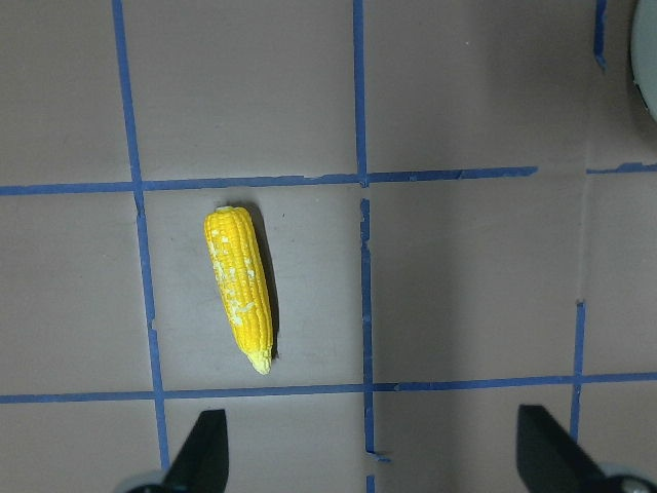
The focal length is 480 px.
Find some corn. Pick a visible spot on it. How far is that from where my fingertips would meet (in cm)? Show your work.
Where the fingertips would meet: pixel (368, 419), depth ≈ 16.0 cm
Corn: pixel (229, 226), depth ≈ 46.4 cm
Forward = object depth - fingertip depth = 46.4 - 16.0 = 30.4 cm
Right of the fingertips ≈ -11.2 cm
Down from the fingertips ≈ -7.9 cm
Distance = sqrt(forward^2 + right^2 + down^2) = sqrt(30.4^2 + (-11.2)^2 + (-7.9)^2) = 33.3 cm
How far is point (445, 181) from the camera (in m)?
0.501
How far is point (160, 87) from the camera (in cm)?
48.2
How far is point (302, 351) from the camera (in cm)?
53.5
